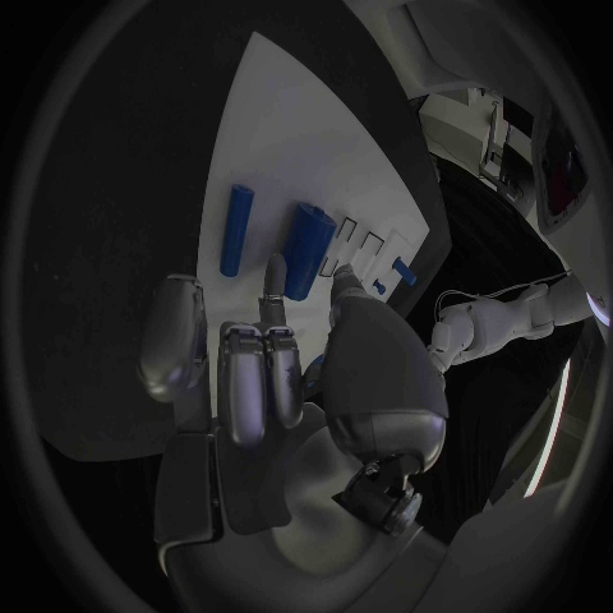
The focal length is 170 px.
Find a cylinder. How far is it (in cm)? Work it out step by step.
Location: (312, 233)
Opposite edges: (285, 247), (323, 259)
Size in pixels = √((323 - 285)² + (259 - 247)²) = 40 px
Real size ≈ 3.0 cm
Distance = focal length · real size / size in pixels = 170 · 3.0 / 40 = 12.8 cm
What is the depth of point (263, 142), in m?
0.089
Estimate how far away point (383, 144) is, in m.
0.132
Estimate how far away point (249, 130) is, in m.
0.080
